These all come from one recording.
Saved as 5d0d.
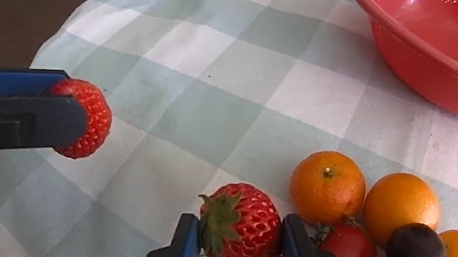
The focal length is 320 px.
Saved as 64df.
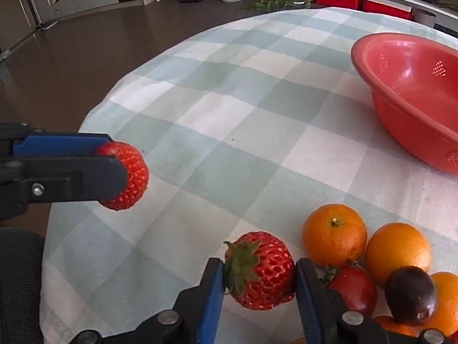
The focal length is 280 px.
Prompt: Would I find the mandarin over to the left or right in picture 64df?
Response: Right

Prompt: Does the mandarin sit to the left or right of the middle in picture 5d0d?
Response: Right

